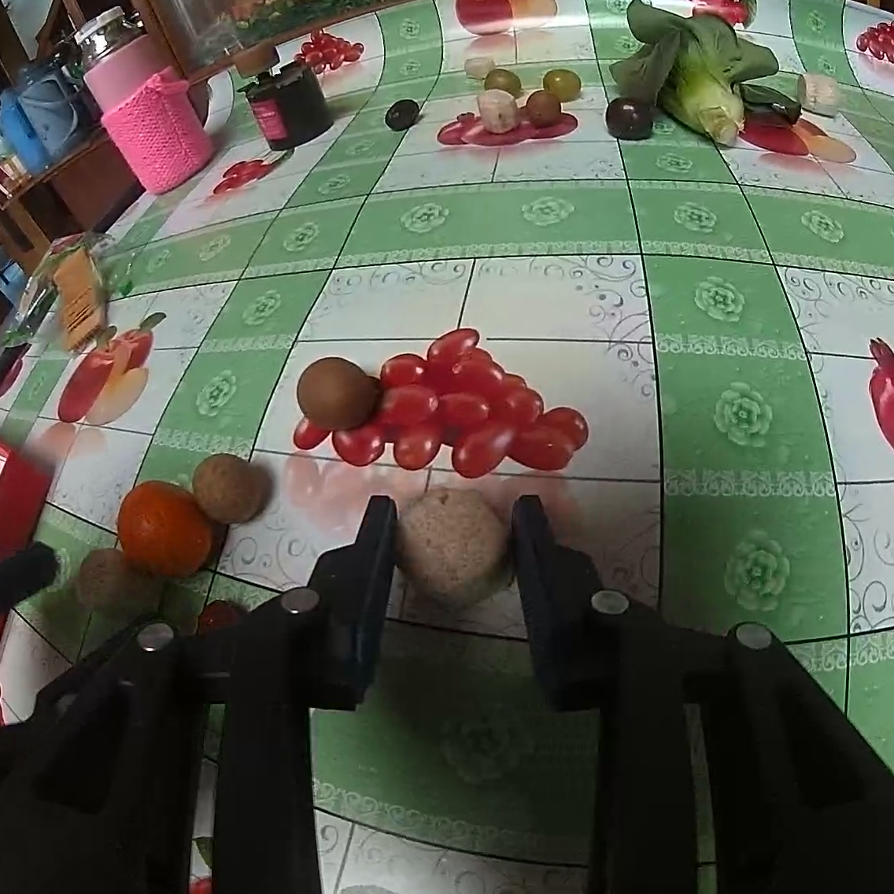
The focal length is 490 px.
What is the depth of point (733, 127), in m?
0.201
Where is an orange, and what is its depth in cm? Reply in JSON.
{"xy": [165, 533], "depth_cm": 12.4}
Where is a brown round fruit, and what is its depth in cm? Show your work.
Pixel: (336, 394)
Endpoints: (300, 377), (372, 413)
Span in pixels = sqrt((372 - 300)**2 + (413 - 377)**2) = 80 px
Actual span ~ 2.6 cm
Depth = focal length * actual span / span in pixels = 490 * 2.6 / 80 = 15.9 cm
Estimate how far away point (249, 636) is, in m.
0.066
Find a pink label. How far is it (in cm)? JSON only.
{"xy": [266, 110], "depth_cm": 30.3}
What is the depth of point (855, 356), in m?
0.129
